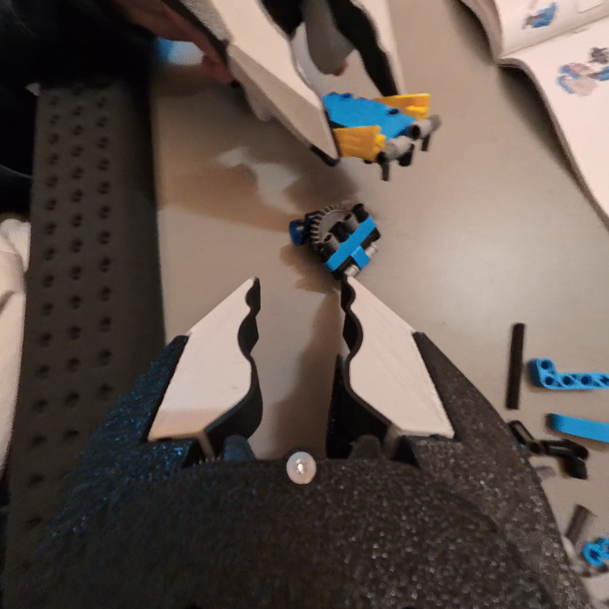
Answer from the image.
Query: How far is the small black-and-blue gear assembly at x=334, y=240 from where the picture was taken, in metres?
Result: 0.143 metres, roughly.
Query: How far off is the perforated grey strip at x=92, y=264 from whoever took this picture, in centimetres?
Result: The perforated grey strip at x=92, y=264 sits about 17.9 centimetres away.
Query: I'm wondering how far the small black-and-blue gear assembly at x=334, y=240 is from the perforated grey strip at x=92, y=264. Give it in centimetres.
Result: Straight line: 17.0 centimetres.
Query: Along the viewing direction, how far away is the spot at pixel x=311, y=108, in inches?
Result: The camera is 4.7 inches from the spot at pixel x=311, y=108.
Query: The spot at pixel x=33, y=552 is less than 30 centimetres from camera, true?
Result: yes
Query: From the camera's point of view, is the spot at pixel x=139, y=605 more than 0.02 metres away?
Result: yes
